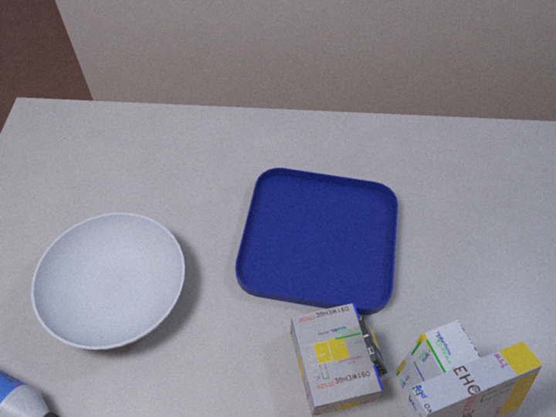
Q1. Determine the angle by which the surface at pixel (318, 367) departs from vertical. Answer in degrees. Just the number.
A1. 90

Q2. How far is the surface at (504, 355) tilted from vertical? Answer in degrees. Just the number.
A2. 76

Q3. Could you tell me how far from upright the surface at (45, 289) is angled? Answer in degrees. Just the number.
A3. 31

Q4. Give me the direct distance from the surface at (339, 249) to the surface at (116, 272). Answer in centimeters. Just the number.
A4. 29.8

